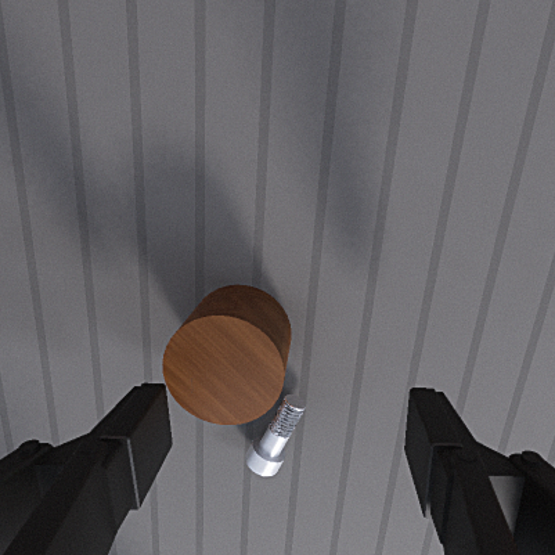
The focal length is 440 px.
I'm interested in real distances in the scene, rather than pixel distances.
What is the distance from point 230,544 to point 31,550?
0.515 feet

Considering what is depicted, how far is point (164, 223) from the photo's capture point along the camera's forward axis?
17.1cm

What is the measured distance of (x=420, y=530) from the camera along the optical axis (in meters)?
0.20

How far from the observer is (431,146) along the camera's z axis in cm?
15.4

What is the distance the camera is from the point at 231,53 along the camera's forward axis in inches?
6.03

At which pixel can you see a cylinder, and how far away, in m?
(229, 356), 0.145 m

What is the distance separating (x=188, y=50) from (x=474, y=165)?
0.337 ft

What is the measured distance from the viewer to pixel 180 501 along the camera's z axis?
8.12 inches

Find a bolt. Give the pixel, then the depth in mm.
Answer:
(274,439), 177 mm

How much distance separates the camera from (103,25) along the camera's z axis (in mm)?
155

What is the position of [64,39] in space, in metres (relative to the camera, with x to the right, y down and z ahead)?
(-0.069, -0.077, 0.158)

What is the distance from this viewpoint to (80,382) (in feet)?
0.63

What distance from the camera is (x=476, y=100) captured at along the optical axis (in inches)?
5.85

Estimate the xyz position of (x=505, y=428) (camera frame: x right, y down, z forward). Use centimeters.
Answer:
(9.8, 6.4, 17.9)

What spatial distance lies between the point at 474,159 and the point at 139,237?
0.407 feet
